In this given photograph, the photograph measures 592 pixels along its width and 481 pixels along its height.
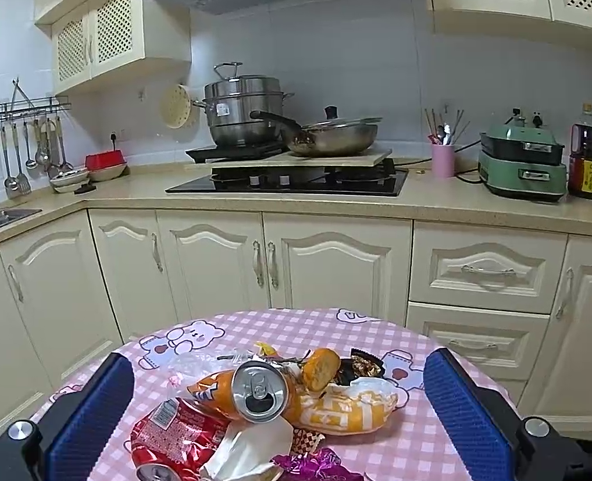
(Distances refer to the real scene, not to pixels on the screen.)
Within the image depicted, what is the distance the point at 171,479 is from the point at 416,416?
0.833ft

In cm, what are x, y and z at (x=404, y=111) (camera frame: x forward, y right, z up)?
(126.8, 41.6, 49.1)

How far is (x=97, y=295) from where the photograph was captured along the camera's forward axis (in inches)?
53.67

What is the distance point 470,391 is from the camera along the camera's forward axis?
3.32 inches

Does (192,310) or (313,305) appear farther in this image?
(192,310)

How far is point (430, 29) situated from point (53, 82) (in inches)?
74.09

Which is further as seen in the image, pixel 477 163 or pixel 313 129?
pixel 477 163

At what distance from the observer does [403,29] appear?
1156mm

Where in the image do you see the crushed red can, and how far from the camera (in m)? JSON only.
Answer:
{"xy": [175, 446], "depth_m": 0.282}

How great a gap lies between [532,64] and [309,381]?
1.37 metres

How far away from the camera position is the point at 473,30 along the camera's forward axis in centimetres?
100.5

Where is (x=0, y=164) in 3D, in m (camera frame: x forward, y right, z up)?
(1.324, -1.473, 0.398)

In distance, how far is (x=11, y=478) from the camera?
0.139 feet

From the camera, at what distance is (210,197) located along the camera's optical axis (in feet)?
3.44

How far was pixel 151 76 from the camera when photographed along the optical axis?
163.3cm

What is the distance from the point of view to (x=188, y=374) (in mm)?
361

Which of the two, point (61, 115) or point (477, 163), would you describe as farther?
point (61, 115)

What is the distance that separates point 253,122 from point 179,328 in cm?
85.8
